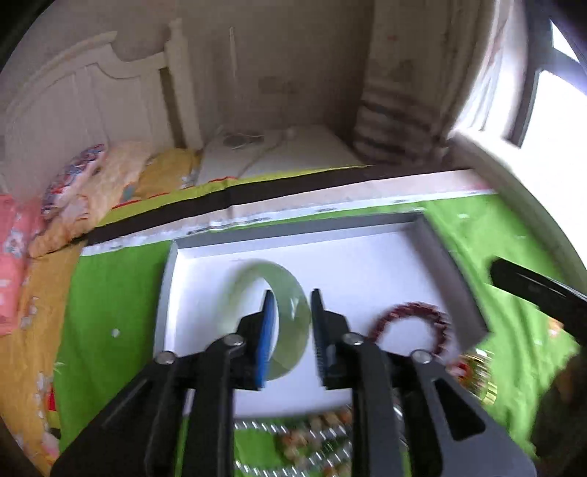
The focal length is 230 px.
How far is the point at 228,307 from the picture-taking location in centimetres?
19.2

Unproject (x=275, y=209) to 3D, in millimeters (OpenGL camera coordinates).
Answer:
(-22, 42, -288)

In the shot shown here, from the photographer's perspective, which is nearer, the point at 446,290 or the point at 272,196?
the point at 446,290

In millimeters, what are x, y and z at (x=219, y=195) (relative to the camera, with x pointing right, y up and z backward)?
(-106, 67, -311)

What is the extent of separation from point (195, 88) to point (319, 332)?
92.0cm

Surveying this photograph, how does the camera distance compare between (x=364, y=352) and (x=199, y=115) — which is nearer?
(x=364, y=352)

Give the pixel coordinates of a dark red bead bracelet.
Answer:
(410, 326)

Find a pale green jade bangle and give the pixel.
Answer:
(290, 312)

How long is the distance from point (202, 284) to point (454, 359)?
25.2 centimetres

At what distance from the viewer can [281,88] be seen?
743 millimetres

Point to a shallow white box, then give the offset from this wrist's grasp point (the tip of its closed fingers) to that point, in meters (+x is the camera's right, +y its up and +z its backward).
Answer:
[370,273], offset (0.078, 0.003, -0.087)

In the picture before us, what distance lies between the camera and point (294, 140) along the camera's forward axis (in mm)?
759

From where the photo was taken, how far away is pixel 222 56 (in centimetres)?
59.0

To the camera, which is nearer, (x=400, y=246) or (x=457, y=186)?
(x=400, y=246)

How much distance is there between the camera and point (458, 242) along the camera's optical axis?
245 millimetres

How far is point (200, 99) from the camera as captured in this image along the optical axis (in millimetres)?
692

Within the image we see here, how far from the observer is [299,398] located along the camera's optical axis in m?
0.140

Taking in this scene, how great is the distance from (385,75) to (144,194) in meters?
0.842

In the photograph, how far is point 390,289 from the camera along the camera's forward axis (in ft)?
0.669

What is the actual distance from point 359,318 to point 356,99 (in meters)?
0.959
